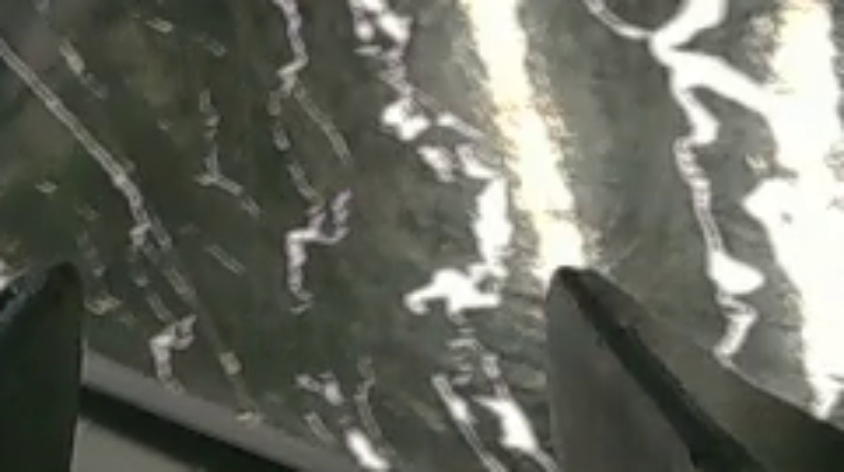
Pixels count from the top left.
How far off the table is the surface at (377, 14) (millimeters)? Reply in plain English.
Its height is 0 millimetres.
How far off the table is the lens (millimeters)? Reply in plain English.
It's 120 millimetres up.
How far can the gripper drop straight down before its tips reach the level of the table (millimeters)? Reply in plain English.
The tips are 53 millimetres up.
